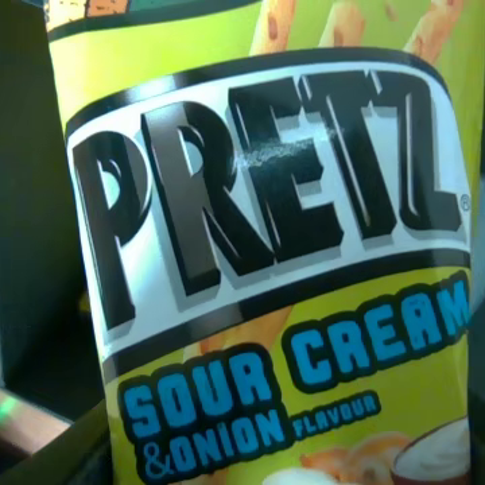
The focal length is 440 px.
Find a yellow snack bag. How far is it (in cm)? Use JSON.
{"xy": [271, 119], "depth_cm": 5.9}
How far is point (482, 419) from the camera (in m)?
0.068
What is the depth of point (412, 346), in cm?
5.9
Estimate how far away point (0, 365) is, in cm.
20.8
